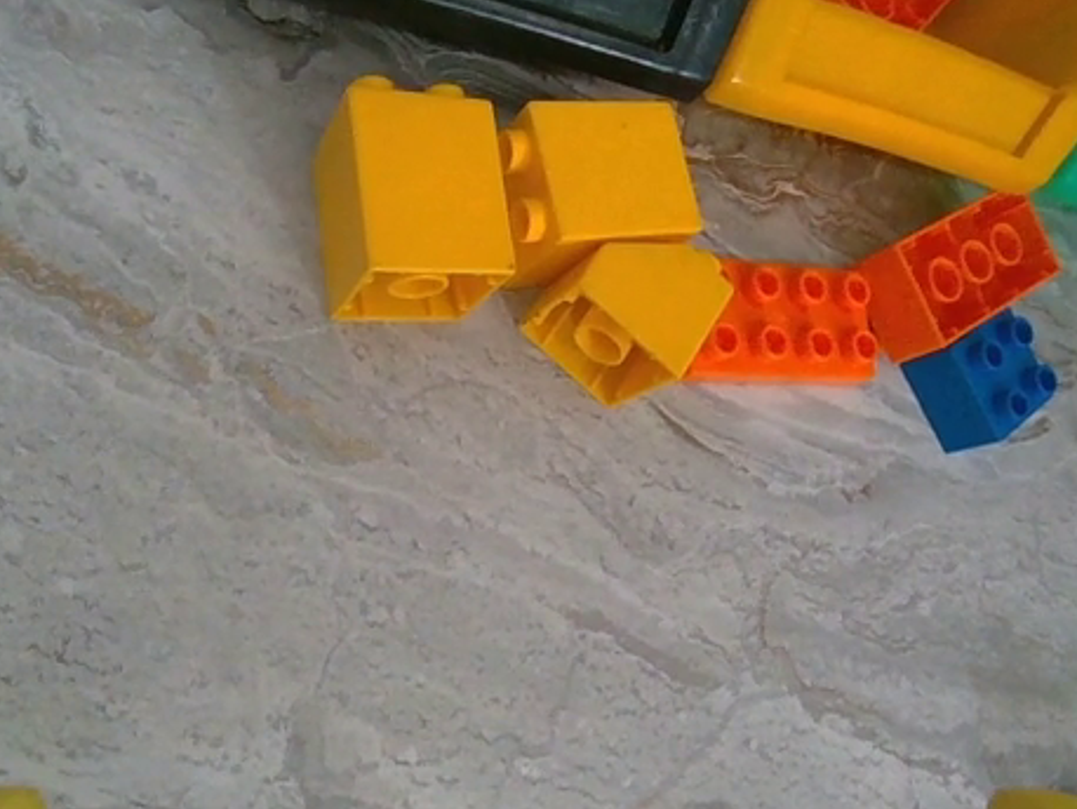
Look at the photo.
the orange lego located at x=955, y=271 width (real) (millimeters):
31
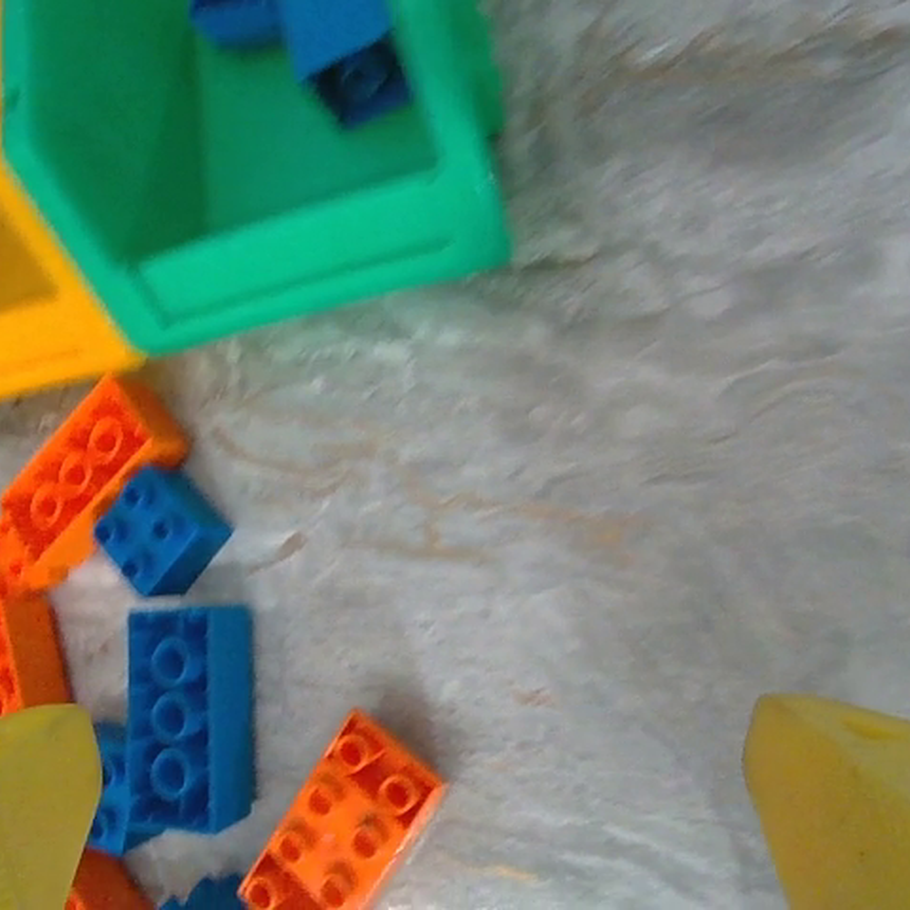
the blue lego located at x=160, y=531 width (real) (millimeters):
35
